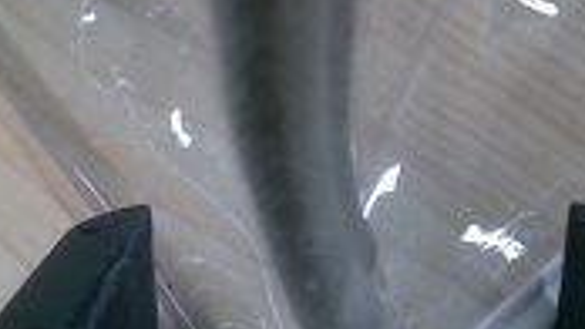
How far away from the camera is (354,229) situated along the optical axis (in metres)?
0.101

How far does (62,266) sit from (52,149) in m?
0.054

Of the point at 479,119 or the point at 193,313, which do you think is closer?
the point at 193,313

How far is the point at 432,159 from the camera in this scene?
11.4 centimetres

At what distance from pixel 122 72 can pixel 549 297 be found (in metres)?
0.084

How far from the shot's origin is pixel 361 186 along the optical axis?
10.7 cm

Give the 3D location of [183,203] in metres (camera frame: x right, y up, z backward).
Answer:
(-0.015, -0.006, -0.104)

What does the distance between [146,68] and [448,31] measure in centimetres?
5.8

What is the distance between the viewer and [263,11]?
0.131 m

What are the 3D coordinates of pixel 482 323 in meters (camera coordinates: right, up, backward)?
(0.025, -0.021, -0.093)

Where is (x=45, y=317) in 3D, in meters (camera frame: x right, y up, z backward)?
(-0.022, -0.014, -0.066)

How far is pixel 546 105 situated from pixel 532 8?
24 millimetres

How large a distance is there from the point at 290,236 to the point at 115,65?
0.056m

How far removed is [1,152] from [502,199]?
0.083 metres

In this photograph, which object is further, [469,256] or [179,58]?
[179,58]

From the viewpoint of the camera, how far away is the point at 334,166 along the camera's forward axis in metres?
0.109

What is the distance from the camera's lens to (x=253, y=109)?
11.6cm

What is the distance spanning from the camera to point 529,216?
103 mm

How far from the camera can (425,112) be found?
0.424 feet

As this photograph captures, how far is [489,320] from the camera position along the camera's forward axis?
9.4cm

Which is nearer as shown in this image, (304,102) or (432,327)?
(432,327)
